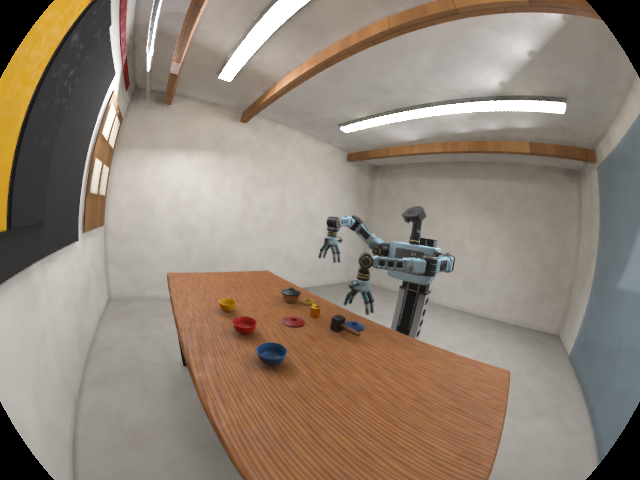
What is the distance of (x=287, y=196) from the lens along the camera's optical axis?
3.621 meters

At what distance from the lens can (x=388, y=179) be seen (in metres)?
4.779

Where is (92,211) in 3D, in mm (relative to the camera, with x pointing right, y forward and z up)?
(-2215, 1247, 277)

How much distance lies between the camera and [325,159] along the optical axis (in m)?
4.063

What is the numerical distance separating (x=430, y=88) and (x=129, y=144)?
367.1 cm

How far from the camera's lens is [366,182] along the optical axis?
5.013 meters

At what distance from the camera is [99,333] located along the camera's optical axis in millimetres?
1183

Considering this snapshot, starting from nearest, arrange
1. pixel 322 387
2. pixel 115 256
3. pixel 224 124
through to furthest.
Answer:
pixel 322 387 < pixel 115 256 < pixel 224 124

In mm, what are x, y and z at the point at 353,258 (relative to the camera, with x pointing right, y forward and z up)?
(792, 5055, -438)

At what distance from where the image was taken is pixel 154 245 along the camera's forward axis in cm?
229.0

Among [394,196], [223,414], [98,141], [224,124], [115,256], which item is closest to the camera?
[223,414]

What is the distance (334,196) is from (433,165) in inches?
88.23

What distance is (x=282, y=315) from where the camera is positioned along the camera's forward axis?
3.349ft

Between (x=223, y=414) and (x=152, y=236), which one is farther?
(x=152, y=236)

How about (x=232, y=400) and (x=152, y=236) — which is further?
(x=152, y=236)

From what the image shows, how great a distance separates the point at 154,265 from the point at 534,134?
545.7 cm

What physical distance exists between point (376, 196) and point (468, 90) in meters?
3.575

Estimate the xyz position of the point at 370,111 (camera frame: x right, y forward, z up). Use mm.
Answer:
(689, 2535, 1754)

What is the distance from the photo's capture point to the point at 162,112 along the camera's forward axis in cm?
201.6

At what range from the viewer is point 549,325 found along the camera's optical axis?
6.534ft

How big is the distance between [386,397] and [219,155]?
324.4 centimetres

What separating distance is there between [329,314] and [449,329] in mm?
2556
